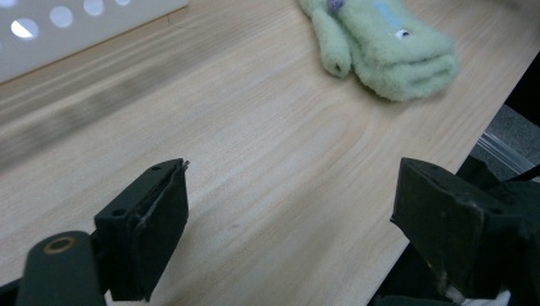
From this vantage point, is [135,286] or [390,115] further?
[390,115]

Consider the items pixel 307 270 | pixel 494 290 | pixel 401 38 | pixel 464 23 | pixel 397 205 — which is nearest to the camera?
pixel 494 290

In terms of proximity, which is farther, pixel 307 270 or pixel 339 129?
pixel 339 129

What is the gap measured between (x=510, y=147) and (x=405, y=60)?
1200mm

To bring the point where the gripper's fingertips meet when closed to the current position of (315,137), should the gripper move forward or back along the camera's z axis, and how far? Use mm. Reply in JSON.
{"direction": "forward", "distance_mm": 31}

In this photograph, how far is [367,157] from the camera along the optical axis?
0.476ft

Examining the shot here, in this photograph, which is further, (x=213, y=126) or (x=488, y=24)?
(x=488, y=24)

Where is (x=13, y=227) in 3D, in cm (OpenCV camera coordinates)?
(-9.3, 2.7, 9.9)

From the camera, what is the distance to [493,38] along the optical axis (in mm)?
226

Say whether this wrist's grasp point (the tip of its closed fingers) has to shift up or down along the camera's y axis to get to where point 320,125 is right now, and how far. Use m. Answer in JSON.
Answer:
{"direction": "up", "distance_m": 0.022}

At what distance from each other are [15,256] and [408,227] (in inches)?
5.19

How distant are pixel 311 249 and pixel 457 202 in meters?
0.065

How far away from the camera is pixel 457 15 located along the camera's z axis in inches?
9.19

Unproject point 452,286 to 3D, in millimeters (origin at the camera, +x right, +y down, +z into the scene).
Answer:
(45, 33, 68)

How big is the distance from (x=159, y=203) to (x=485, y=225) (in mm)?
76

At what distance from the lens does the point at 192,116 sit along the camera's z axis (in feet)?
0.447

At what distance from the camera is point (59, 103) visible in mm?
126

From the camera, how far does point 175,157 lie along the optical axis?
0.124 metres

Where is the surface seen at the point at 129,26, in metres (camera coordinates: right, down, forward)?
(-0.077, -0.070, 0.151)

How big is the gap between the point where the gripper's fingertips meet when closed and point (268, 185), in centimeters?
1.8

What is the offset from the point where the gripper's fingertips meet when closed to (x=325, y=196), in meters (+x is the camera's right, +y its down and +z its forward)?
(0.016, 0.013, 0.016)

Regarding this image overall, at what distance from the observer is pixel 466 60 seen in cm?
20.5

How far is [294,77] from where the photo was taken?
0.163 m

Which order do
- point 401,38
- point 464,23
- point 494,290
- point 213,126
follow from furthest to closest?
point 464,23 → point 401,38 → point 213,126 → point 494,290

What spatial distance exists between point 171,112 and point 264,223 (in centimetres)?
7.0

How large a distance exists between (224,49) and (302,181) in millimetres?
92

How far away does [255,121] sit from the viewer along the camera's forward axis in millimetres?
142
